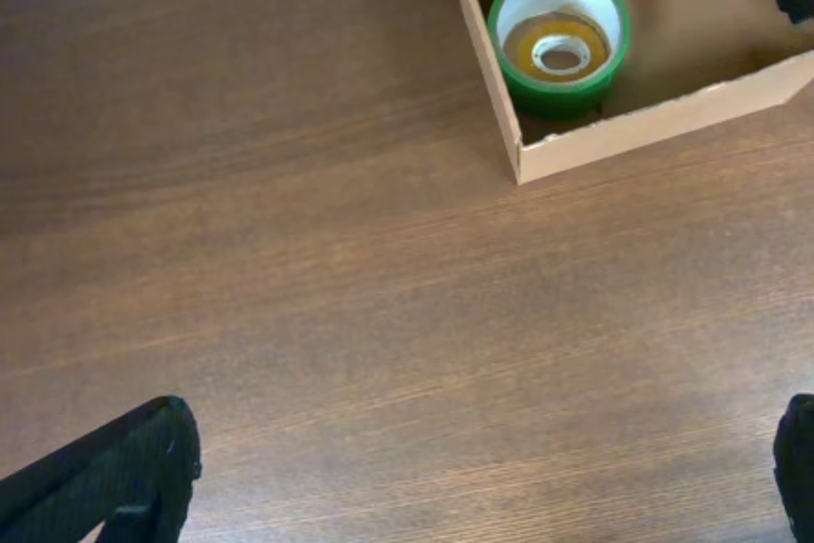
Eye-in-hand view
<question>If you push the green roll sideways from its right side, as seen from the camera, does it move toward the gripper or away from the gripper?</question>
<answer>Toward the gripper</answer>
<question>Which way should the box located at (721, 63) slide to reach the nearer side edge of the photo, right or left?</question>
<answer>Right</answer>
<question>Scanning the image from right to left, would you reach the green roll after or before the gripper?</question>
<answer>Before</answer>
